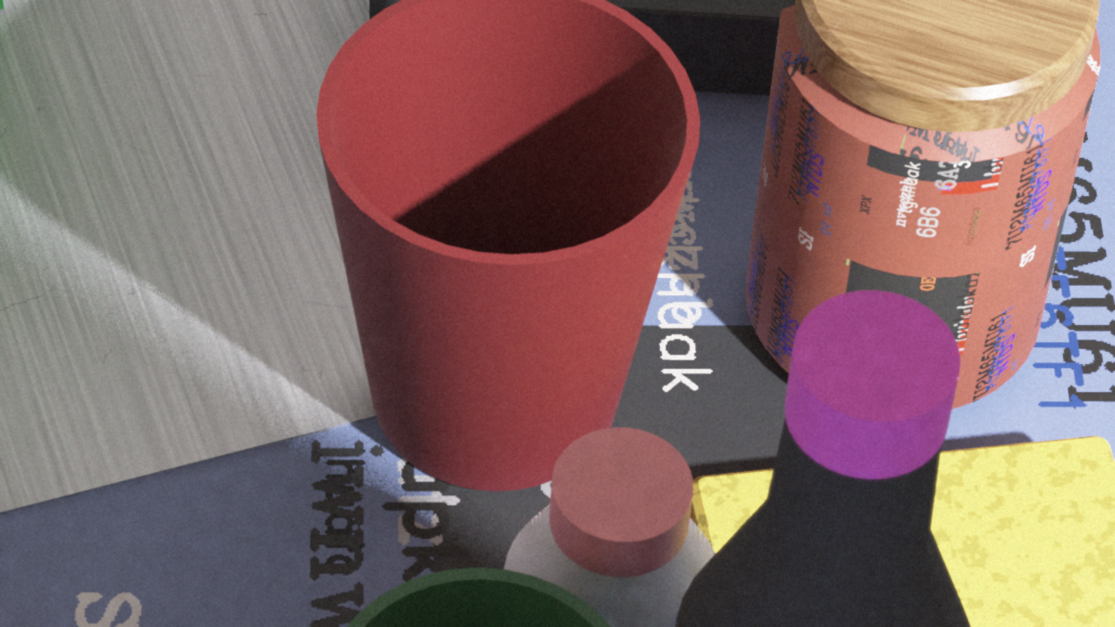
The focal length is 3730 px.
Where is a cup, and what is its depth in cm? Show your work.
Pixel: (503, 177)
Edges: (341, 245), (666, 245)
Size in the image = 666 − 341 = 325 px
Real size ≈ 7.6 cm
Distance from the camera = focal length × real size ÷ size in the image = 3730 × 7.6 ÷ 325 = 87.2 cm
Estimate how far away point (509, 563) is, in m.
0.81
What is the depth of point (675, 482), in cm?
78.9
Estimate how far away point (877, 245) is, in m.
0.90
